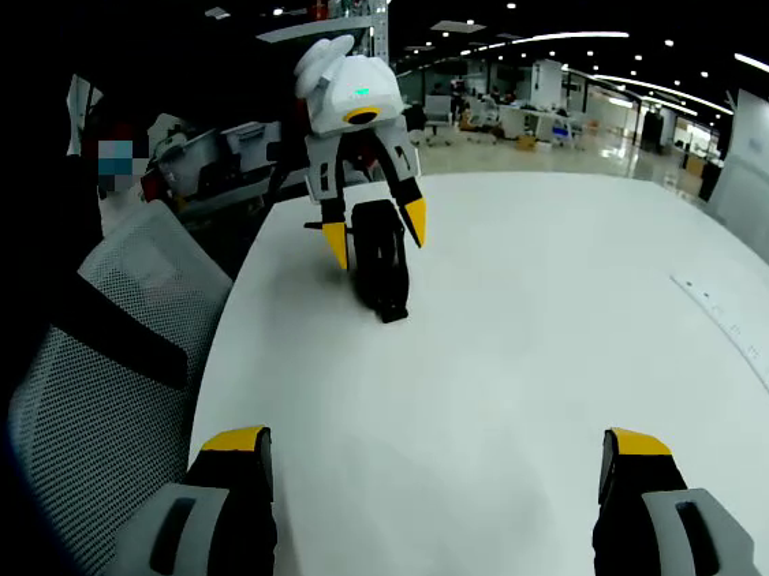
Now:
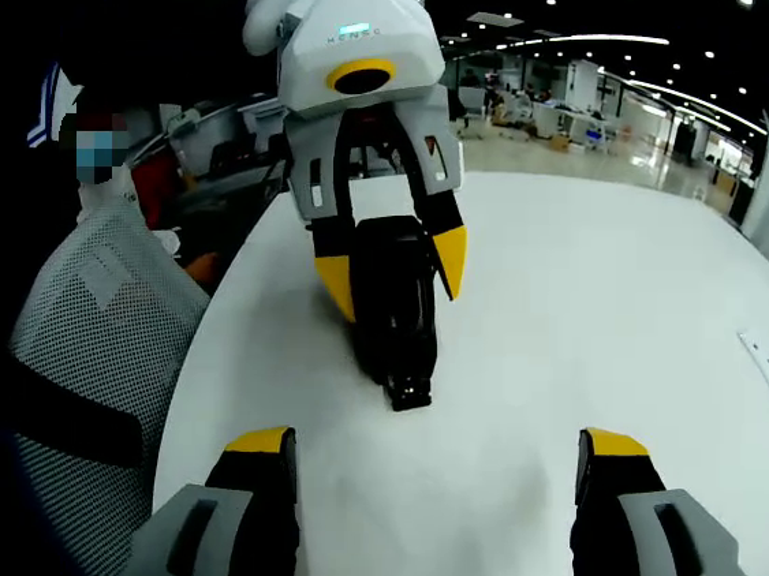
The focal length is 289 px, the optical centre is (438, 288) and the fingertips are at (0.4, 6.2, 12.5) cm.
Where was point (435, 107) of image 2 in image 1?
[400, 128]
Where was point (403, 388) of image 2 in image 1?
[388, 305]
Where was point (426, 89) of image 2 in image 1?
[394, 119]
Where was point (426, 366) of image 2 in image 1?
[403, 291]
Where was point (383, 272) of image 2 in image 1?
[373, 228]
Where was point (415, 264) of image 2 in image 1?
[392, 221]
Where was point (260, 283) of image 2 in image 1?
[274, 264]
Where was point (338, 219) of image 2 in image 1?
[337, 200]
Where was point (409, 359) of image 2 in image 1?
[391, 286]
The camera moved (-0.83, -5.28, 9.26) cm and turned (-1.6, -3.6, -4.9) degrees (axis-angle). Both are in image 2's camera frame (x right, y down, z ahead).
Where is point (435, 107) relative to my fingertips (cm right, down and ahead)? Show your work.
Same point in image 1: (400, 128)
Lens distortion: too large to triangulate
Estimated depth: about 14.2 cm
Right of the camera: about -0.2 cm
Down from the camera: about -10.4 cm
Offset = (right, down, depth) - fingertips = (-0.2, -10.4, 14.2) - (0.4, 6.2, 12.5) = (-0.6, -16.6, 1.7) cm
Between the fingers? no
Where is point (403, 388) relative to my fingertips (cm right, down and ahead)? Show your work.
Same point in image 1: (388, 305)
Lens distortion: small
Without the rotation = (388, 305) rotated by (1.6, 3.6, 4.9) degrees = (406, 293)
Disparity in y = 293 - 388 = -95 px
Pixels from centre = 293 - 288 = 5 px
Depth = (focal length * move down - pixels from centre * move ahead) / disparity = (289 * (-5.28) - 5 * 9.26) / (-95) = (-1525.92 - 46.3) / (-95) = -1572.22 / (-95) = 16.5 cm
Right of the camera: about -2.1 cm
Down from the camera: about 6.0 cm
Offset = (right, down, depth) - fingertips = (-2.1, 6.0, 16.5) - (0.4, 6.2, 12.5) = (-2.5, -0.2, 4.0) cm
Between the fingers? no
